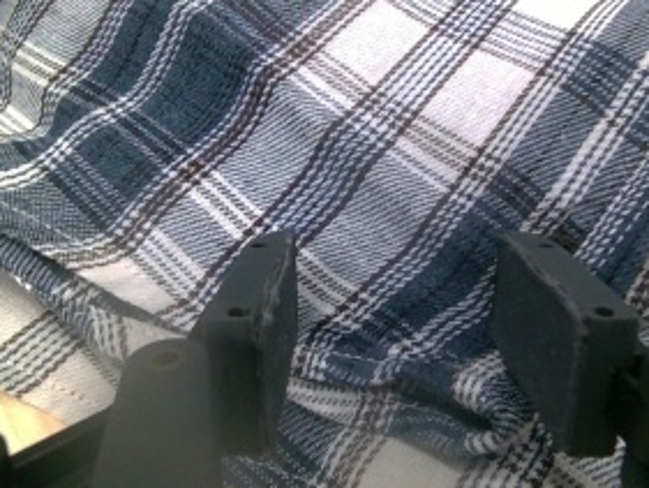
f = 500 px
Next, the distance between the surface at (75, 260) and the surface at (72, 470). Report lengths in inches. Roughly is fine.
around 3 in

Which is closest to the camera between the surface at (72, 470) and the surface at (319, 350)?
the surface at (72, 470)

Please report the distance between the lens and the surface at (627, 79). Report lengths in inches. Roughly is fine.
around 5 in

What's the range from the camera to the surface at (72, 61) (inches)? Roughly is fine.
around 7 in

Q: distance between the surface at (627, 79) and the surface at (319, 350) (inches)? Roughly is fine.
around 4 in

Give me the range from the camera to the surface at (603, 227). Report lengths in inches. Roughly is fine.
around 4 in

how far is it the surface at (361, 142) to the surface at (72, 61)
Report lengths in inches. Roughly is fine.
around 4 in

